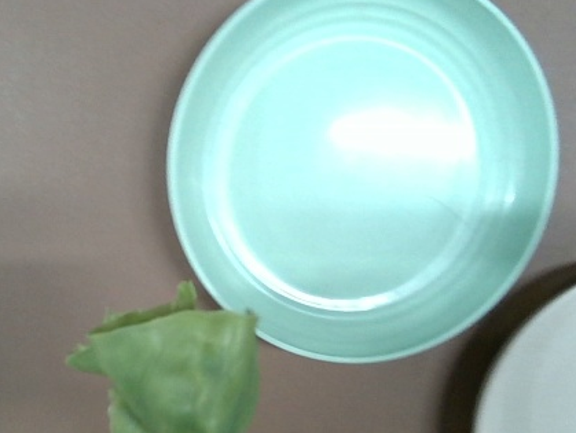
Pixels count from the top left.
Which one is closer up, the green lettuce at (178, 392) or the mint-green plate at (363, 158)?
green lettuce
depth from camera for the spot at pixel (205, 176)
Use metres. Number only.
0.270
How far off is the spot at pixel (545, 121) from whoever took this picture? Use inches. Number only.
11.3
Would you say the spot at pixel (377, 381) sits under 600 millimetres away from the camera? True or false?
True.
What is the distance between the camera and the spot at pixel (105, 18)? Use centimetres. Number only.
26.8
